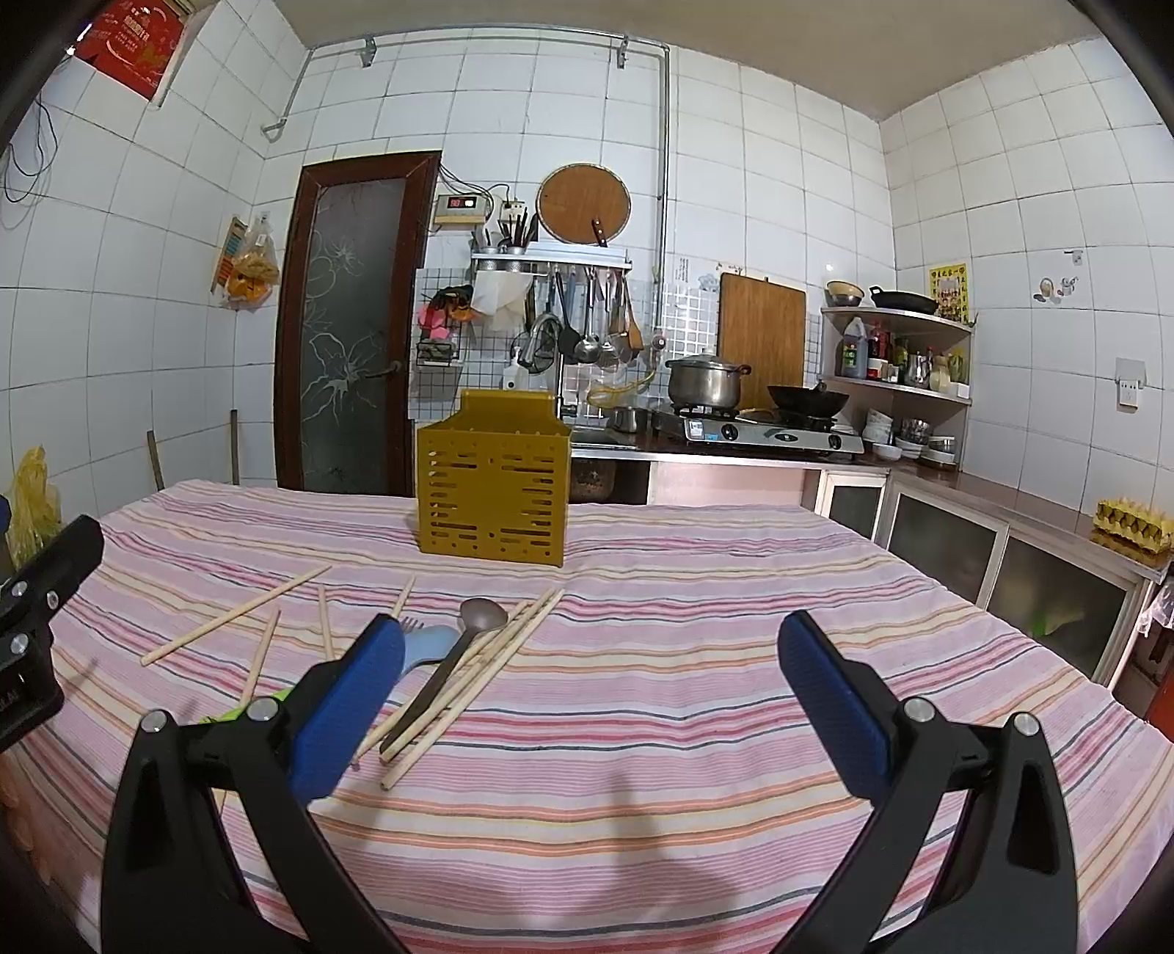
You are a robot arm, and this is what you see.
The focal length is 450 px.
how wide is the pot seen at x=698, y=379, more than 37 cm?
no
Guess how far the grey metal spoon seen at x=483, y=614 is from the lens. Measure in cm.
roughly 31.2 cm
Which of the pot seen at x=698, y=379 and the yellow perforated utensil holder is at the greater distance from the camera?
the pot
Give an estimate of the distance between the grey metal spoon seen at x=483, y=614 and the pot seen at x=698, y=379. Measure in cm.
roughly 122.0 cm
